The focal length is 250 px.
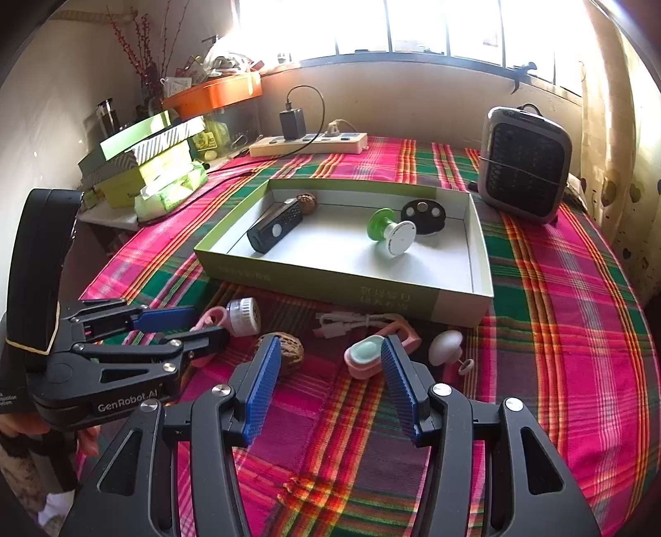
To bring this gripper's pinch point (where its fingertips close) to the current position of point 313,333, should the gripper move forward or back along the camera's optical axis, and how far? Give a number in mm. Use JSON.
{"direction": "forward", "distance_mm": 47}

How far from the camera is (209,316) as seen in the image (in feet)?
0.57

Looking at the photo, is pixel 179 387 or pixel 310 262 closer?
pixel 179 387

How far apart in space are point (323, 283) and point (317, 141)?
1.259 ft

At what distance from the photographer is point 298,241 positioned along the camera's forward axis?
0.827 ft

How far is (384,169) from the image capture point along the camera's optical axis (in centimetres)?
36.6

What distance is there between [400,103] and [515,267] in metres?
0.51

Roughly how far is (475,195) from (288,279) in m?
0.28

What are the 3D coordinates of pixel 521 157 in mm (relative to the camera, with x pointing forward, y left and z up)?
(200, -217, 134)

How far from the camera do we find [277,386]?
0.15 metres

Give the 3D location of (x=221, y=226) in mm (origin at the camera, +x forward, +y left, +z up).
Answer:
(234, 107, 50)

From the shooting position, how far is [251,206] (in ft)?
0.91

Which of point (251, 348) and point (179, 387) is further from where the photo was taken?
point (251, 348)

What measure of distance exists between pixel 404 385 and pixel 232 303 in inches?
5.20

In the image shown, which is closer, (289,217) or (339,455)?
(339,455)

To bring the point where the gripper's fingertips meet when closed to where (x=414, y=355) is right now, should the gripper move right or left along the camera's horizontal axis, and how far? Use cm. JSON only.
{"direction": "right", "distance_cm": 5.5}

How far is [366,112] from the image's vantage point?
540mm

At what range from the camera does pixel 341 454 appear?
0.12 metres

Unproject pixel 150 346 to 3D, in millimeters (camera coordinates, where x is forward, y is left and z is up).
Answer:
(110, 97, -38)

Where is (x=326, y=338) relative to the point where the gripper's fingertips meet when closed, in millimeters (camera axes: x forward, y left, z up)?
(43, 3, -5)

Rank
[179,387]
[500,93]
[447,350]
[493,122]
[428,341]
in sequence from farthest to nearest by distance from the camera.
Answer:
[500,93] → [493,122] → [428,341] → [447,350] → [179,387]

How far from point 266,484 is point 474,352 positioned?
0.507 ft

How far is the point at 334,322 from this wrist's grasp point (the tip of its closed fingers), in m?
0.04

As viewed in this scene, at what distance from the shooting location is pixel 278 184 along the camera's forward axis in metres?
0.30

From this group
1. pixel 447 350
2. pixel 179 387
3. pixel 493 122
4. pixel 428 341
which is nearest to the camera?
pixel 179 387

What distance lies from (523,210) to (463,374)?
22.8 centimetres

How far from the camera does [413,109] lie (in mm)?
491
